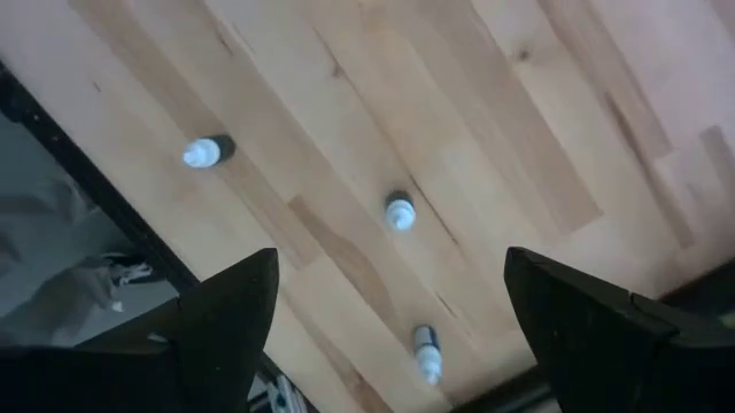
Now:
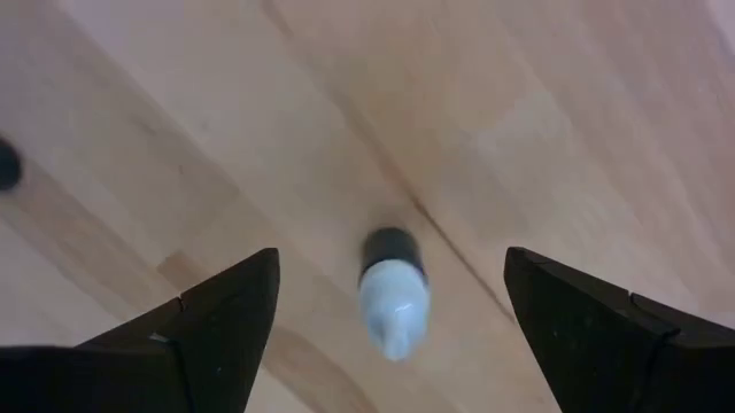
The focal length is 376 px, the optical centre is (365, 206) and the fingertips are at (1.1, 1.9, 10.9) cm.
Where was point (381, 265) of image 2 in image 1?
[394, 206]
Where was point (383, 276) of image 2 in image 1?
[394, 211]
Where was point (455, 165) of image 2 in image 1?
[431, 163]
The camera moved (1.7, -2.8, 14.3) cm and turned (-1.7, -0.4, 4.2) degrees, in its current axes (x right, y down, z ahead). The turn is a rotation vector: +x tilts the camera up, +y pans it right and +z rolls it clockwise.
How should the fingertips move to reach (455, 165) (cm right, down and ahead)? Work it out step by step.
Same point in image 1: (431, 163)
Lens distortion: small
Corrected for the turn = (431, 163) rotated by (1.7, 0.4, -4.2) degrees = (430, 147)
Parallax in x = 430 - 455 = -25 px
Pixels from centre = 430 - 365 = 65 px
Depth = (focal length × move right - pixels from centre × move ahead) / parallax = (376 × 1.7 - 65 × 14.3) / (-25) = (639.2 - 929.5) / (-25) = -290.3 / (-25) = 11.6 cm
Right of the camera = (x - centre x) × depth / focal length = (455 - 365) × 11.6 / 376 = 2.8 cm
Down from the camera = (y - centre y) × depth / focal length = (165 - 206) × 11.6 / 376 = -1.3 cm
Offset = (right, down, depth) - fingertips = (2.8, -1.3, 11.6) - (1.1, 1.9, 10.9) = (1.7, -3.2, 0.7) cm
Between the fingers? no
